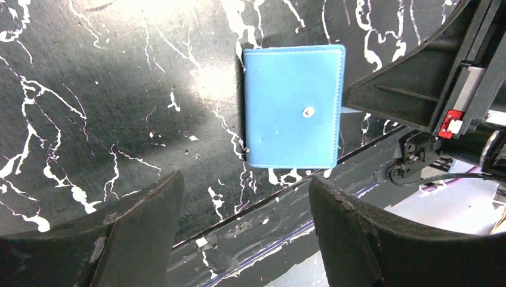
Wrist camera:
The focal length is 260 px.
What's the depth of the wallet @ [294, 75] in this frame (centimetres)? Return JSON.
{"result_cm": 21.1}

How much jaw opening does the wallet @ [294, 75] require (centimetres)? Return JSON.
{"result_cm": 8.1}

